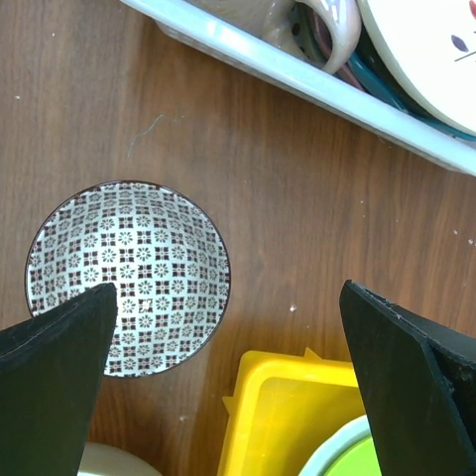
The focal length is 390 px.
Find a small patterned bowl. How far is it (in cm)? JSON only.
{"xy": [134, 235], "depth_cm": 27.1}
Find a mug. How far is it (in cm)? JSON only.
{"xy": [264, 19], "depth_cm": 23.3}
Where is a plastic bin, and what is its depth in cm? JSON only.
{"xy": [293, 401], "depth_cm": 31.7}
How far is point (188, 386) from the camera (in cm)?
30.1
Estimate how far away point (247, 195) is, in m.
0.300
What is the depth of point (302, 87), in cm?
19.5
